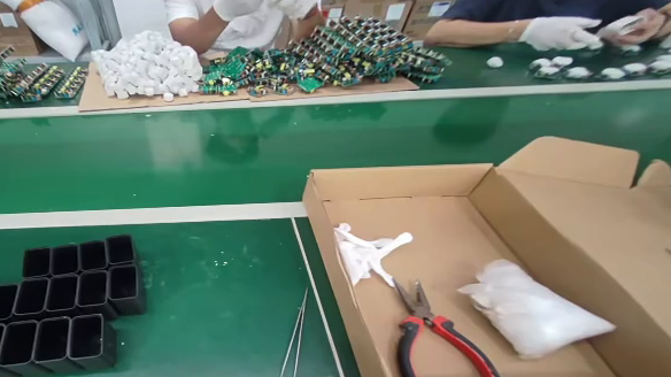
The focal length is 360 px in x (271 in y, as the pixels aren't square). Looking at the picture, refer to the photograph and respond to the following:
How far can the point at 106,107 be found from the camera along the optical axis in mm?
742

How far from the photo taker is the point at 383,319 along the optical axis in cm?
42.4

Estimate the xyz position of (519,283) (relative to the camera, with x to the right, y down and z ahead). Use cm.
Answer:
(18.2, 13.4, 44.2)

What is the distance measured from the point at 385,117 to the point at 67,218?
105.2cm

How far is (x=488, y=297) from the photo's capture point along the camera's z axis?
1.430 ft

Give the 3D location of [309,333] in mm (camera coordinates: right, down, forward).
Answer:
(-21, 205, 379)

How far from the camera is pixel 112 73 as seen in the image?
2.620ft

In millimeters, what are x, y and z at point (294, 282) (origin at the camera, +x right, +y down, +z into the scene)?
(-45, 148, 437)

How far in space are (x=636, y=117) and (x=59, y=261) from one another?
1768mm

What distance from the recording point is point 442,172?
0.628 metres

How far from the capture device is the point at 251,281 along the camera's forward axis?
0.424 m

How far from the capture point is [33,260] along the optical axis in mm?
322

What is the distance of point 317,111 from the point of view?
1035 millimetres

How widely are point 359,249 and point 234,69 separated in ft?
2.180

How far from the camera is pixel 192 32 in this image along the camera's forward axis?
0.965 metres
